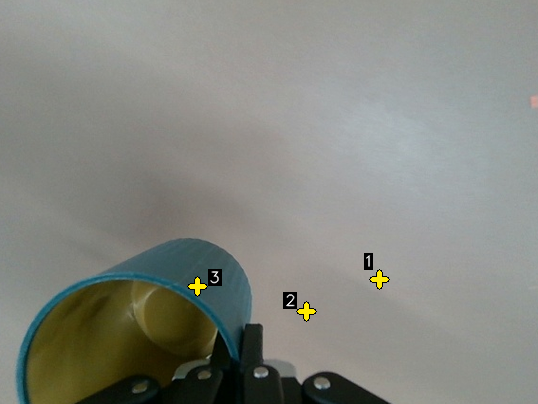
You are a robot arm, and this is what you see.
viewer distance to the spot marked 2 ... 0.40 meters
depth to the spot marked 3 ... 0.14 meters
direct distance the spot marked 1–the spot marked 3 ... 0.29 meters
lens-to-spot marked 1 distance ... 0.39 meters
